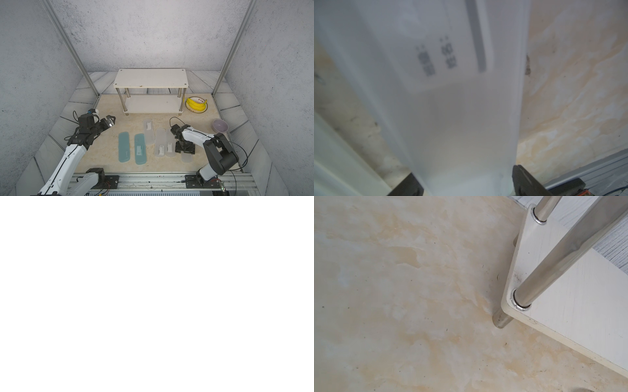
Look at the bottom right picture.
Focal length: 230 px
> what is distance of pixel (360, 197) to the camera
Pixel (360, 197) is at a depth of 14.0 in.
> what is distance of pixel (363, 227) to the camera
Pixel (363, 227) is at a depth of 13.3 in.
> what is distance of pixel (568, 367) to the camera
Pixel (568, 367) is at a depth of 13.9 in.
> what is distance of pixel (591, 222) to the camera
Pixel (591, 222) is at a depth of 7.6 in.
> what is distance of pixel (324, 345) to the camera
Pixel (324, 345) is at a depth of 10.2 in.
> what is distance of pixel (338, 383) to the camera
Pixel (338, 383) is at a depth of 9.7 in.
